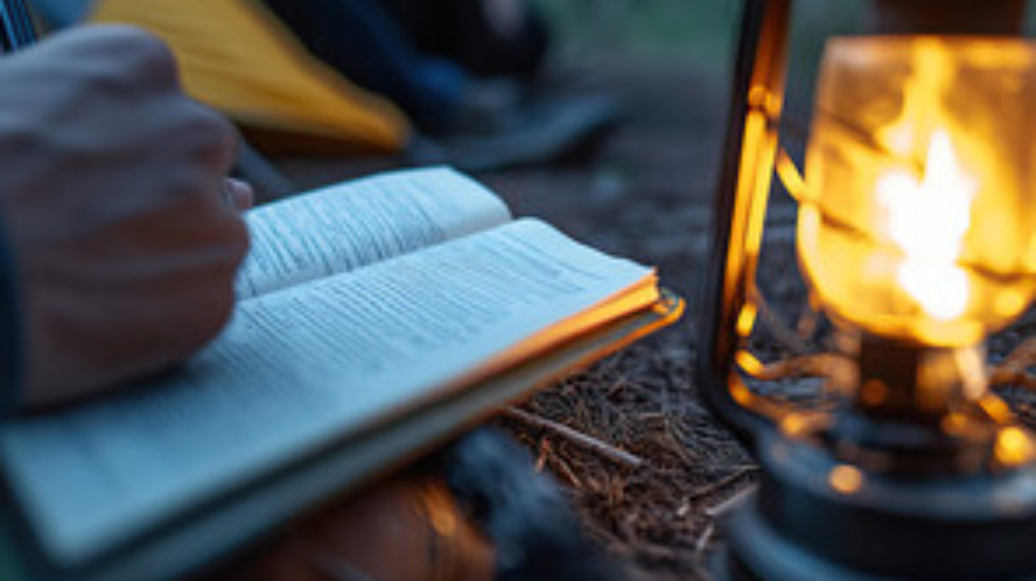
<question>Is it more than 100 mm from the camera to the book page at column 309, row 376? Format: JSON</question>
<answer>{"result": true}</answer>
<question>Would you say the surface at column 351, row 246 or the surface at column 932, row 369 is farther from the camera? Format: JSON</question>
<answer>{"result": "surface at column 351, row 246"}</answer>
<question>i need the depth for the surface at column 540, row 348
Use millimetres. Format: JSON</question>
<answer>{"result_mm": 314}</answer>
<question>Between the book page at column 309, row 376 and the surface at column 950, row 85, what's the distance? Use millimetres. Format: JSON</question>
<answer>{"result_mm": 179}</answer>
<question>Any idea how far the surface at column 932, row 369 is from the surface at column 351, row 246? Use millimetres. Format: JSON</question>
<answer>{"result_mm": 196}</answer>
